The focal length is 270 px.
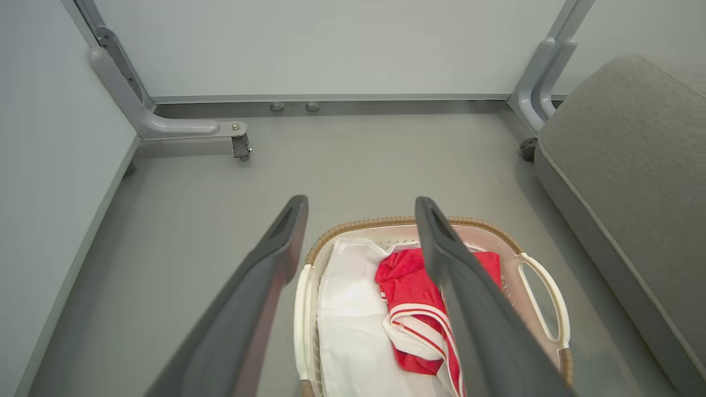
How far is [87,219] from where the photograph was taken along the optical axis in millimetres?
393

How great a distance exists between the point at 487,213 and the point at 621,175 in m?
0.231

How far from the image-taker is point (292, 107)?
2.467ft

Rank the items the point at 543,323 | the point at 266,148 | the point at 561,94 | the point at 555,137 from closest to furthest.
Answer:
the point at 543,323, the point at 555,137, the point at 266,148, the point at 561,94

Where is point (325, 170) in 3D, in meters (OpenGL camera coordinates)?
(-0.065, 0.043, -0.621)

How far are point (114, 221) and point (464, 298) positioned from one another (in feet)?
2.151

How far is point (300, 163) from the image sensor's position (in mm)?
628

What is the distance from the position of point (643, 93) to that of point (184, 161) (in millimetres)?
850

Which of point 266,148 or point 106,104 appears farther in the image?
point 266,148

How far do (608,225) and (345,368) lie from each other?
18.49 inches

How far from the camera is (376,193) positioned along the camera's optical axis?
0.593 metres

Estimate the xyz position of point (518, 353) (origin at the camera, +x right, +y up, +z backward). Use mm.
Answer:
(33, -33, -53)

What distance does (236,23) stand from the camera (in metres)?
0.519

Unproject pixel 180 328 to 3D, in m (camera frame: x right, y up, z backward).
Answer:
(-0.268, -0.216, -0.403)

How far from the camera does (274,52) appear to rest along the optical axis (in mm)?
572

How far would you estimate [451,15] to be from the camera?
56.4cm

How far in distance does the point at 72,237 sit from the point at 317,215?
0.376 m

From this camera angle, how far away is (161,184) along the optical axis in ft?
1.845

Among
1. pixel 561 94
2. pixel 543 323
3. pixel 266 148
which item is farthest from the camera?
pixel 561 94

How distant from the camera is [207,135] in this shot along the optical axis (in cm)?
56.0

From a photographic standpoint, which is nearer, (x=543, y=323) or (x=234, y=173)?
(x=543, y=323)

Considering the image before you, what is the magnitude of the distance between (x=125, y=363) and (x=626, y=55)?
920 millimetres

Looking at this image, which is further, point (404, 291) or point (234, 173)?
point (234, 173)
